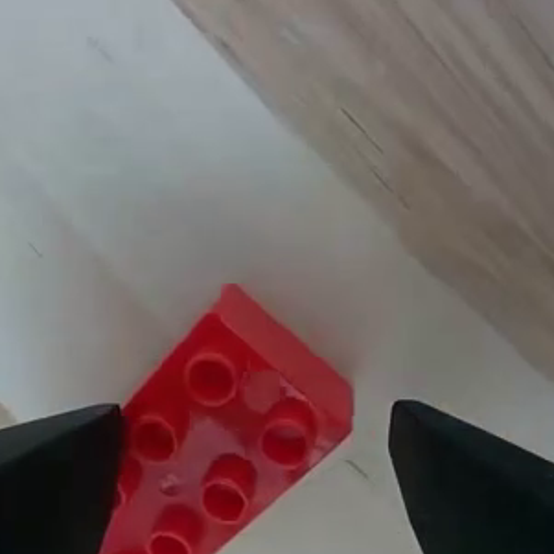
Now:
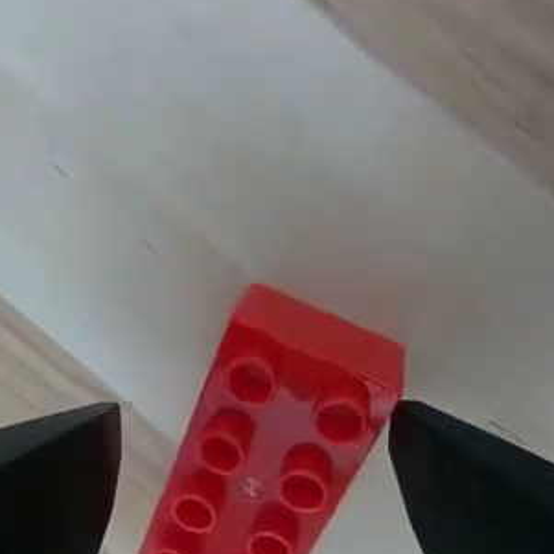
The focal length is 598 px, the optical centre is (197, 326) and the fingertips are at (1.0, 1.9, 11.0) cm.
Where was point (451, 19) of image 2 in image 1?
[339, 83]
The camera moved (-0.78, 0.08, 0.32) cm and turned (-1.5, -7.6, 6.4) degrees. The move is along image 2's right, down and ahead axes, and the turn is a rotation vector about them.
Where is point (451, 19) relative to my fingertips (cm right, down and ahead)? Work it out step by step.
In image 1: (339, 83)
Lens distortion: small
With the camera's turn undone = (339, 83) rotated by (1.5, 7.6, -6.4) degrees = (397, 35)
Shift in x = 397 - 451 = -54 px
Pixels from centre = 397 - 197 = 200 px
Depth = (focal length * move right - pixels from centre * move ahead) / shift = (598 * (-0.78) - 200 * 0.32) / (-54) = (-466.44 - 64) / (-54) = -530.44 / (-54) = 9.8 cm
Right of the camera = (x - centre x) * depth / focal length = (451 - 197) * 9.8 / 598 = 4.2 cm
Down from the camera = (y - centre y) * depth / focal length = (19 - 326) * 9.8 / 598 = -5.0 cm
Offset = (right, down, depth) - fingertips = (4.2, -5.0, 9.8) - (1.0, 1.9, 11.0) = (3.2, -6.9, -1.2) cm
Is that point where the fingertips would close? no
